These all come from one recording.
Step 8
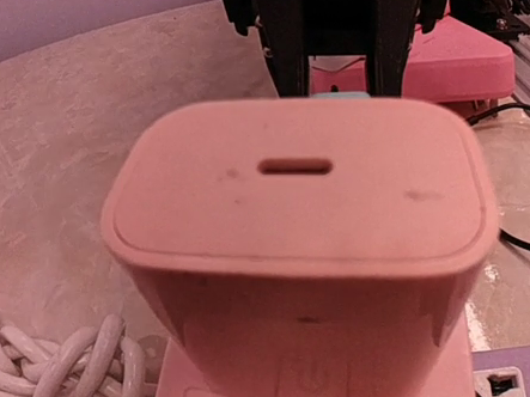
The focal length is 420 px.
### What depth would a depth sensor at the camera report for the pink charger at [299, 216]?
43 mm.

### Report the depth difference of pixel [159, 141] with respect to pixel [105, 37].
-441 mm.

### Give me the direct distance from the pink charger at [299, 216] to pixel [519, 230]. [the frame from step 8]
193 mm.

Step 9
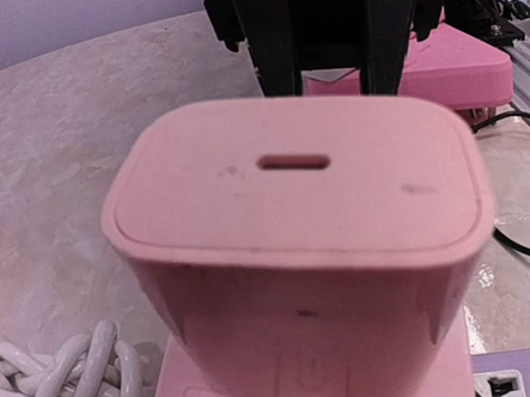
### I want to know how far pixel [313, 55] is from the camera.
173 mm.

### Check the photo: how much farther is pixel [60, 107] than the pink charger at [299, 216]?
337 mm.

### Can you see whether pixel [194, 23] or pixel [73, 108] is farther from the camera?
Pixel [194, 23].

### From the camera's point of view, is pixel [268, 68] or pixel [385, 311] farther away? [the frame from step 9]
Pixel [268, 68].

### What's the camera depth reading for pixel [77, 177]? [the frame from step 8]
283 mm.

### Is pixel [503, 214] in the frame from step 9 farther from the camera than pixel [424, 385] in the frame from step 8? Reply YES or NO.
YES.

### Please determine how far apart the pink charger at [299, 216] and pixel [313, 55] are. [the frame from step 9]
145 mm.

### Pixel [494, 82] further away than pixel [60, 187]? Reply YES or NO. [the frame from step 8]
NO.

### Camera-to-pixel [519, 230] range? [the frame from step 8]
189 mm.

